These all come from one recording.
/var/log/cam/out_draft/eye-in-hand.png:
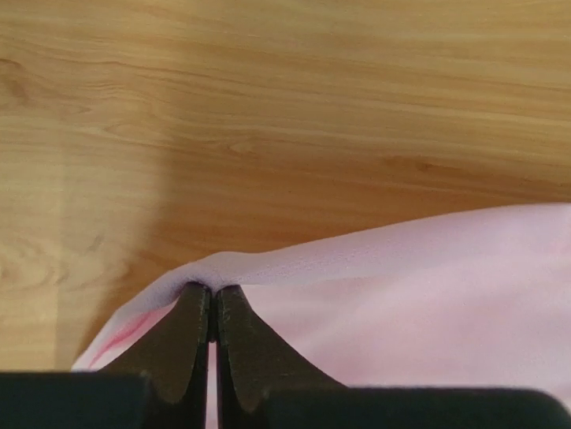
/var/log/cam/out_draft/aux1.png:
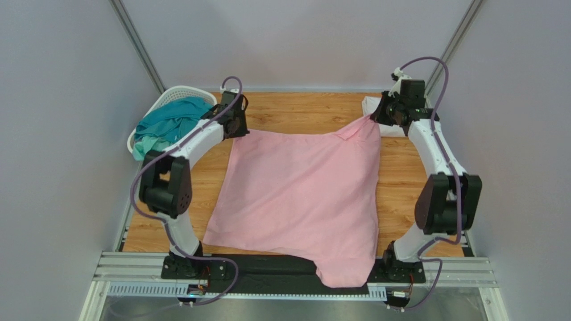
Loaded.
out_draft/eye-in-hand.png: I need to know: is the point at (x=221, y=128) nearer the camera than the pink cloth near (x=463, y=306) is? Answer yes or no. Yes.
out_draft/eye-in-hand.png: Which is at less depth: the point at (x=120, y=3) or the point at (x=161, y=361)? Should be the point at (x=161, y=361).
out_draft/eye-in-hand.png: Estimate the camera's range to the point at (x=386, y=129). 9.6 inches from the camera.
